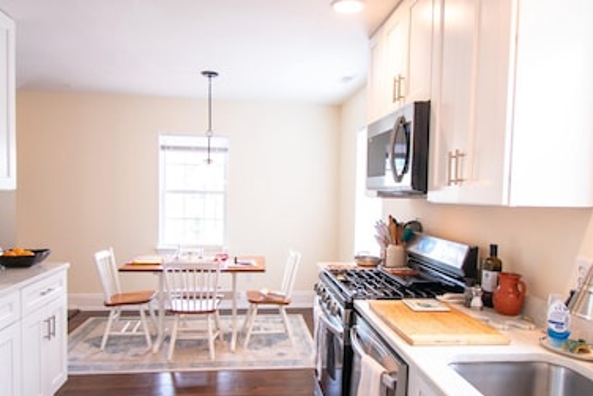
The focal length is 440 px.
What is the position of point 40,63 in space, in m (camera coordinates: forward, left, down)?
(3.90, 2.23, -1.15)

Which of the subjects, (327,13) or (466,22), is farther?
(327,13)

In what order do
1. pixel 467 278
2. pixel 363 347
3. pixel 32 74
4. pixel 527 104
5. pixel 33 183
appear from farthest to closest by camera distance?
pixel 33 183, pixel 32 74, pixel 467 278, pixel 363 347, pixel 527 104

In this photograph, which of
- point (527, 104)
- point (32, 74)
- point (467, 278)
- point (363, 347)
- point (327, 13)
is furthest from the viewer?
point (32, 74)

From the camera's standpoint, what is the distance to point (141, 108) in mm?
5144

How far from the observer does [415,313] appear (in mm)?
1718

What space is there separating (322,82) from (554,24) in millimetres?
3010

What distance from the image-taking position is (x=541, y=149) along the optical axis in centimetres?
150

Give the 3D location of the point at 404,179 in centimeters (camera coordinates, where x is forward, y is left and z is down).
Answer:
(219, -53, -9)

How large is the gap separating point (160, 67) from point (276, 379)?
2792 millimetres

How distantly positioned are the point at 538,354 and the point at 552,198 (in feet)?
1.70

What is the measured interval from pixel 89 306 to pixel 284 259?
2.34 meters

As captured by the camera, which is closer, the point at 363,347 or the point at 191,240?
the point at 363,347

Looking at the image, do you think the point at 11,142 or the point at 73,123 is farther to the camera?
the point at 73,123

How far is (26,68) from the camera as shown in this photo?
160 inches

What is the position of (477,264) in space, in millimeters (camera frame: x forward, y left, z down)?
(2121, -868, 324)

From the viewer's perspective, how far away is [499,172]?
4.97 ft

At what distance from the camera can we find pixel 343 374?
78.0 inches

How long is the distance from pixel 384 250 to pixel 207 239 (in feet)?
9.29

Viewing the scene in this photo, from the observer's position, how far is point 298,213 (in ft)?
17.7

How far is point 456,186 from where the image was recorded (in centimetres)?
182

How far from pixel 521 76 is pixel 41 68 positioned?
4.05m

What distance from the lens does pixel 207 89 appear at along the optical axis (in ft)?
15.5
